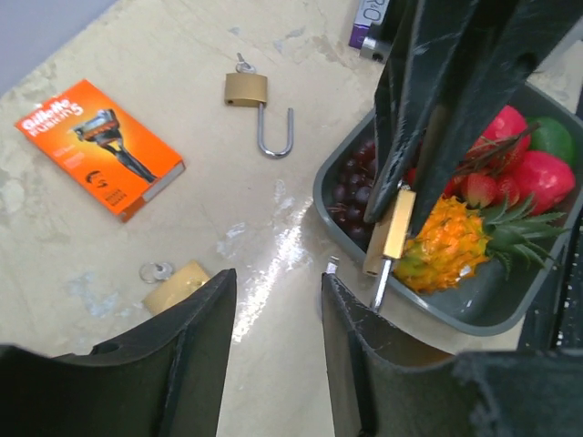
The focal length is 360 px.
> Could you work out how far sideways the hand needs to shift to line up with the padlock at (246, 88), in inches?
left by 2.3
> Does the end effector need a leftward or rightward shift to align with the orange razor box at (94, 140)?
left
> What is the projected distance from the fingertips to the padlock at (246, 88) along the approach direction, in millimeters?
370
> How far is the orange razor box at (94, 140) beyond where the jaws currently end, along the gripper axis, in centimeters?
26.8
